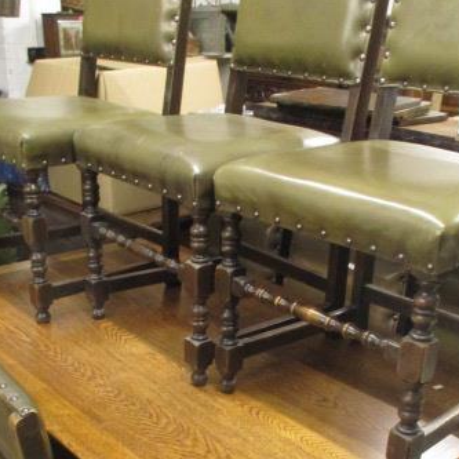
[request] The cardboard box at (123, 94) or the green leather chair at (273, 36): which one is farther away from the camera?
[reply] The cardboard box
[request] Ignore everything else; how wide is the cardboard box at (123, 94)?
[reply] 0.48 meters
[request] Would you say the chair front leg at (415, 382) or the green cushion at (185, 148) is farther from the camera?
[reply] The green cushion
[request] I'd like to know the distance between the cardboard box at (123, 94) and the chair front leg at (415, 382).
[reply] 1.61 meters
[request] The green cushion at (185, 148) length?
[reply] 0.50 meters
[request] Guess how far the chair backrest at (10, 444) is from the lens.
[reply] 1.65 meters
